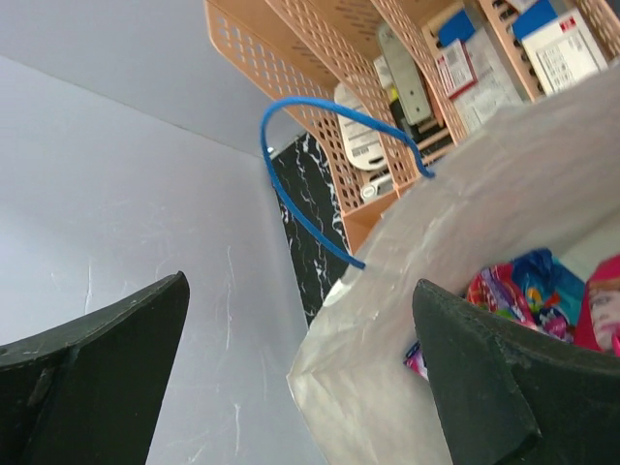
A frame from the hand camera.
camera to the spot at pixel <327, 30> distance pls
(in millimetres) 492
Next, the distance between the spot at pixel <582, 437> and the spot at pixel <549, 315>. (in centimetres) 33.7
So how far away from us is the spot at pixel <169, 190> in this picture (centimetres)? 56.6
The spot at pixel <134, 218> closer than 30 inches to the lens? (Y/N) Y.
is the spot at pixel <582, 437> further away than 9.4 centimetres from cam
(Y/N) N.
